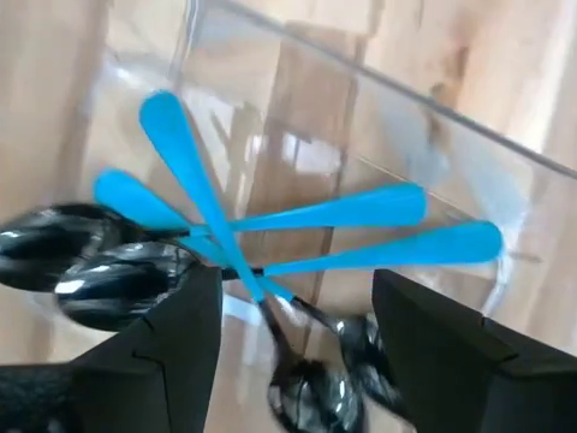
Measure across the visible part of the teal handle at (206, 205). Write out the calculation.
True size ≈ 11.0 cm
Edges: (151, 95), (253, 300)
Size in pixels = √((253 - 151)² + (300 - 95)²) = 229 px
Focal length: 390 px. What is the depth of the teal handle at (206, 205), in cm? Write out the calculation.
Depth = focal length · true size / size in pixels = 390 · 11.0 / 229 = 18.7 cm
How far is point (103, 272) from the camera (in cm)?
17.1
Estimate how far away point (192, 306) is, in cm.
7.8
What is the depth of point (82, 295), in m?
0.171
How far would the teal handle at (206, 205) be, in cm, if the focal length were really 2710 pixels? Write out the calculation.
Depth = focal length · true size / size in pixels = 2710 · 11.0 / 229 = 130.2 cm
